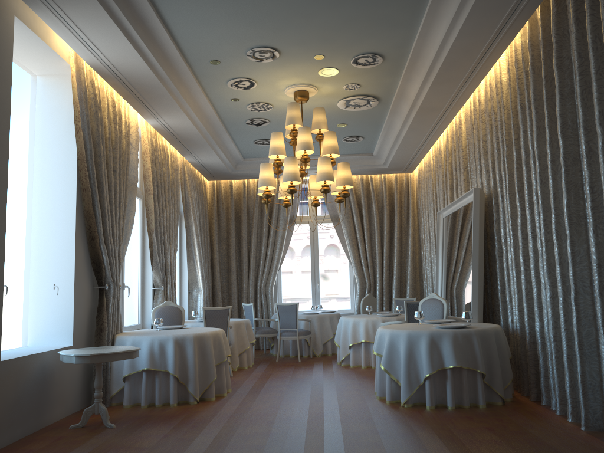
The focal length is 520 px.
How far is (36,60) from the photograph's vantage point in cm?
607

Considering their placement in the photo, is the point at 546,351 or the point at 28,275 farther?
the point at 28,275

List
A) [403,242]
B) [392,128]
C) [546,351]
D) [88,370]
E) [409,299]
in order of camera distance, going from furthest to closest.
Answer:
[403,242]
[409,299]
[392,128]
[88,370]
[546,351]

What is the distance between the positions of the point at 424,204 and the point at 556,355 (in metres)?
6.72

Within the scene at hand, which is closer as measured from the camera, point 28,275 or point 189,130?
point 28,275

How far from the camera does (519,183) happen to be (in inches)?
242

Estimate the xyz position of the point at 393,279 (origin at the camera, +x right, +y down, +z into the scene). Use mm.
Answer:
(2146, 1235, 12236)

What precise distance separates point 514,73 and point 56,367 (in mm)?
6255

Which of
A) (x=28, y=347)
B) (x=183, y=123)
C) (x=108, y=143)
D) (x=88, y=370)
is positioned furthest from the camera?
(x=183, y=123)

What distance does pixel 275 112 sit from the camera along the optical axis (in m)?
8.85

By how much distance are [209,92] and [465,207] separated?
13.8 feet

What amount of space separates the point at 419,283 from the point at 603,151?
841cm

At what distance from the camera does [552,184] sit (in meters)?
5.21

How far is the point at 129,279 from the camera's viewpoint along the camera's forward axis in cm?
897

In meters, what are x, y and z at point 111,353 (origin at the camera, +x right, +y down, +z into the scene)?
(-1.90, 1.26, 5.20)

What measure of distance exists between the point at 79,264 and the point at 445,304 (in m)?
4.88

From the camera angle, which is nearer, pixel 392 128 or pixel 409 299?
pixel 392 128

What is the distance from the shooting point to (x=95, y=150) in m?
6.55

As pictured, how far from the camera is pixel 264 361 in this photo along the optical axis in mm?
9990

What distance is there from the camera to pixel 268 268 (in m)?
12.3

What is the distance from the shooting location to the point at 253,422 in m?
5.33

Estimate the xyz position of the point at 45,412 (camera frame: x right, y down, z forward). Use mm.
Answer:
(-2649, 1919, 5395)

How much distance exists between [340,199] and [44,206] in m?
4.00
